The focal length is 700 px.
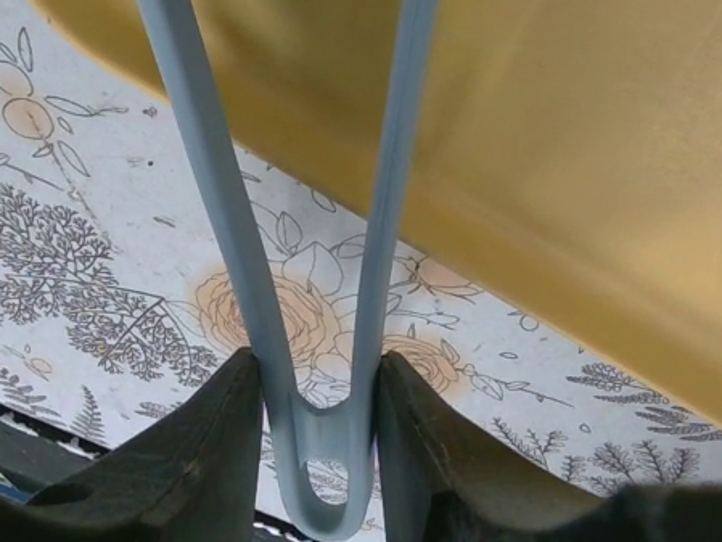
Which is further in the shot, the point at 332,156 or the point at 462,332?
the point at 462,332

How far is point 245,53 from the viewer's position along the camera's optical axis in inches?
5.25

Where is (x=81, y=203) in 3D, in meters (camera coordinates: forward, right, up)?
(0.172, -0.071, 0.017)

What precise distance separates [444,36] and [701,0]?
41 mm

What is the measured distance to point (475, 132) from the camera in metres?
0.14

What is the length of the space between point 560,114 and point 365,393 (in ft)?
0.21

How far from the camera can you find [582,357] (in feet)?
0.58

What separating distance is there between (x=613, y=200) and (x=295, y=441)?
0.260 feet

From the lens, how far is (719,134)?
0.421 ft

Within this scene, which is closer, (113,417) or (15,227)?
(15,227)

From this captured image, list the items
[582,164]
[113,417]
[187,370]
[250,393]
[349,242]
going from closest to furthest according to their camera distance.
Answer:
[250,393] → [582,164] → [349,242] → [187,370] → [113,417]

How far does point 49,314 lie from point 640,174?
16.8 centimetres

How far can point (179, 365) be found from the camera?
0.21 meters

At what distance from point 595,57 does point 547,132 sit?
17 mm

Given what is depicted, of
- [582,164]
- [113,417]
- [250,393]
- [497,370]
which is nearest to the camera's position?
[250,393]

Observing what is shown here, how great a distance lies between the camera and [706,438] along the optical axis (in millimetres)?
191

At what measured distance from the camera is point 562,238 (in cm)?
15.1

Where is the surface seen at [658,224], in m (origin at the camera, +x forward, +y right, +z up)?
(0.144, 0.060, 0.009)

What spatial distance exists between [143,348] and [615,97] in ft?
0.49

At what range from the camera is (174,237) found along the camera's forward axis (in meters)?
0.17

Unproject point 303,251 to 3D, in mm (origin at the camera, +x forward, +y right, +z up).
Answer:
(170, -14, 5)

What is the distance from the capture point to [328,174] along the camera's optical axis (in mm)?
139
